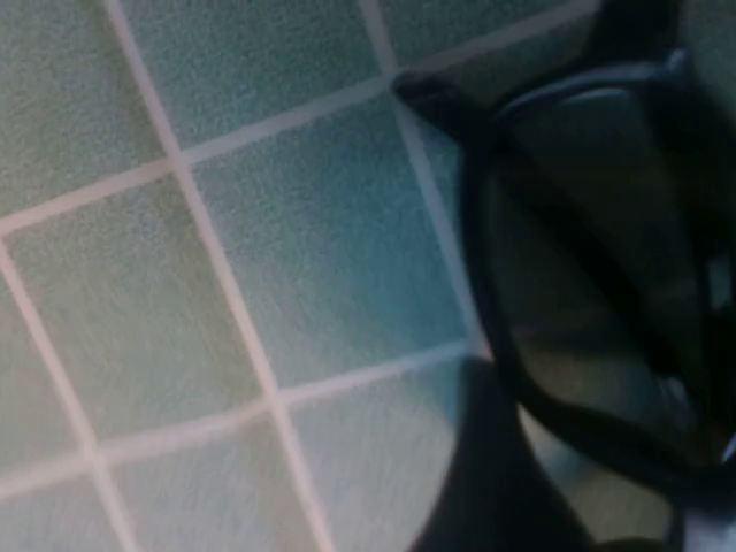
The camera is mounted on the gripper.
Operator: Tell me the distance between the camera and the spot at pixel (304, 294). [millimetres]
Robot: 135 millimeters
Operator: Estimate the camera's range to the spot at pixel (100, 115). [millimetres]
Robot: 133 millimeters
Operator: From where this photo was taken, how far away is the spot at pixel (43, 38)? [millimetres]
Robot: 131 millimeters
Operator: How far away does the spot at pixel (376, 107) sit from the point where this was shot? [millimetres]
Robot: 127 millimeters
Operator: The spot at pixel (162, 214) — depth? [millimetres]
Robot: 134 millimeters
Operator: I'd like the distance from the camera to the spot at pixel (391, 268). [millimetres]
Robot: 132 millimeters
Operator: Give me the range from the camera to the spot at pixel (455, 383). [millimetres]
Robot: 136 millimeters
